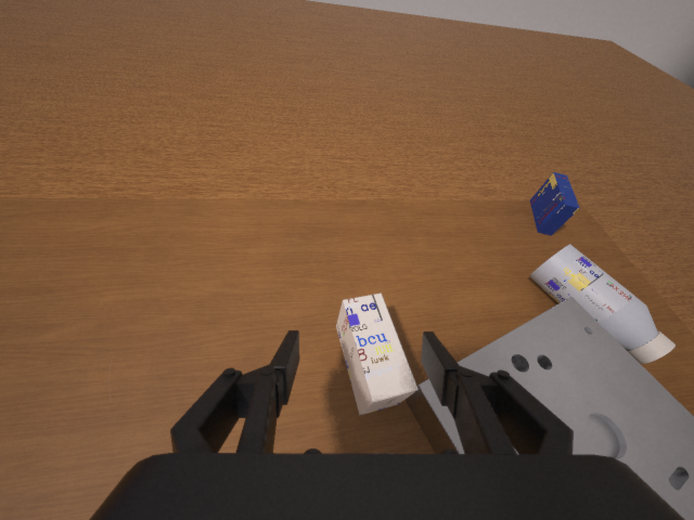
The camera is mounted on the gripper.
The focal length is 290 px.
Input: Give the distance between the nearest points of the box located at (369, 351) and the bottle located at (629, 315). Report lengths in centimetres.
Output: 17.7 centimeters
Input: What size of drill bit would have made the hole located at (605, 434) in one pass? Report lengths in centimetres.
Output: 2.7 centimeters
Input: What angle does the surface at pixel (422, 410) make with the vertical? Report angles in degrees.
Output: 0°
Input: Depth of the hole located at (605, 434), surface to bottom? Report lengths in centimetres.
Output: 0.5 centimeters
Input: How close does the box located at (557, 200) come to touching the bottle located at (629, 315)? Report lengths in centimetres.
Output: 5.2 centimeters
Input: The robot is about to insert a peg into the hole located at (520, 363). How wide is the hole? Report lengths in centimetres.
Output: 1.4 centimeters
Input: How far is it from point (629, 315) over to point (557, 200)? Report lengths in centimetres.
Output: 14.8 centimeters
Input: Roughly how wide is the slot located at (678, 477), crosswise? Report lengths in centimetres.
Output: 0.7 centimeters
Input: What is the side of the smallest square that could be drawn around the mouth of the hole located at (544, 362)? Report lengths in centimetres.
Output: 1.2 centimeters
